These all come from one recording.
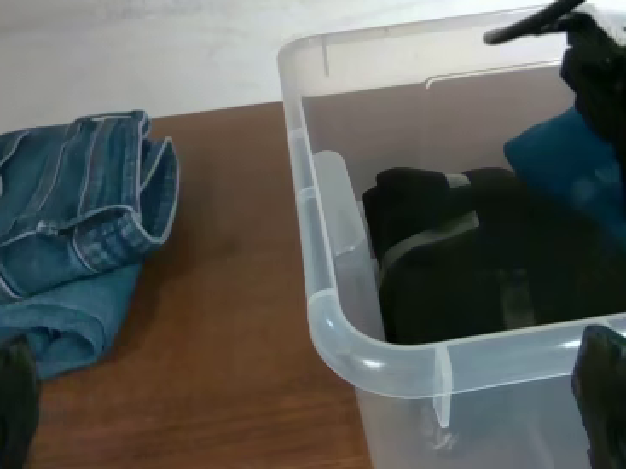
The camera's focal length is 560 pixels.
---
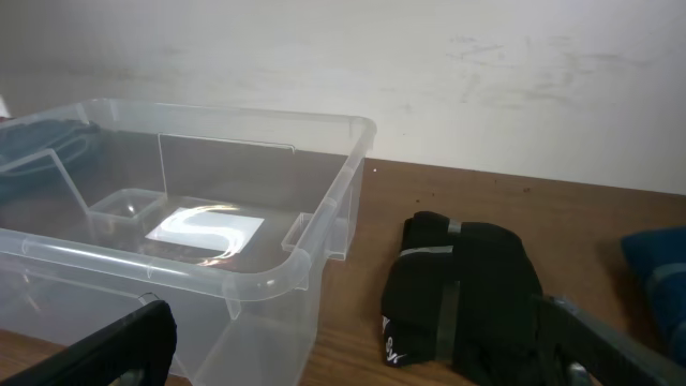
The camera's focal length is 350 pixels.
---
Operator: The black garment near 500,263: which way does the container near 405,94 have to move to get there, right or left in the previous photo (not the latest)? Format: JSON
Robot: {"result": "right"}
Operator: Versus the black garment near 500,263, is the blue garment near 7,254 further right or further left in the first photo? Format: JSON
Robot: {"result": "left"}
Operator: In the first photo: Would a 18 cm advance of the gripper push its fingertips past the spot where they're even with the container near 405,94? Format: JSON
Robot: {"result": false}
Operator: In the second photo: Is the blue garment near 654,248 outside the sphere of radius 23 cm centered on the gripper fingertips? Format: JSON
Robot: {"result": true}
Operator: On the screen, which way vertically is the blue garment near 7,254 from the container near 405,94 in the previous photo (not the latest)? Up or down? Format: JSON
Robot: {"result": "down"}
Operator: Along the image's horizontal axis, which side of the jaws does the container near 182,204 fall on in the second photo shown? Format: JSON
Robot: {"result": "left"}
